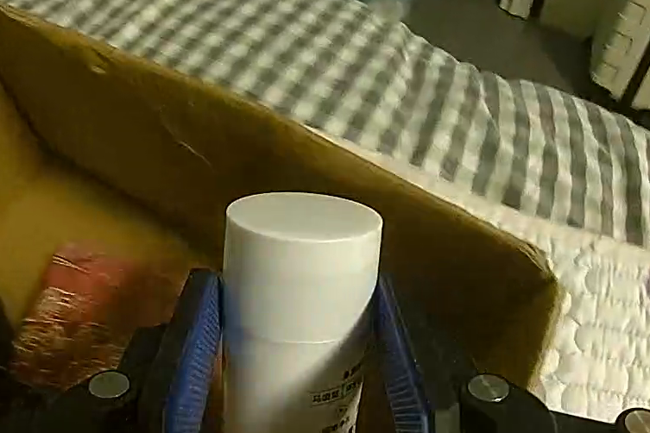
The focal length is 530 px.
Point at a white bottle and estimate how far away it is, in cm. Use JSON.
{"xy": [300, 259], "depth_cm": 10.4}
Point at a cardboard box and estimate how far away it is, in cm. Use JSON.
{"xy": [94, 146], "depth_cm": 20.8}
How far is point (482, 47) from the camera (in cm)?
169.0
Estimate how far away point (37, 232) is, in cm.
23.0
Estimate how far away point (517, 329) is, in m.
0.124
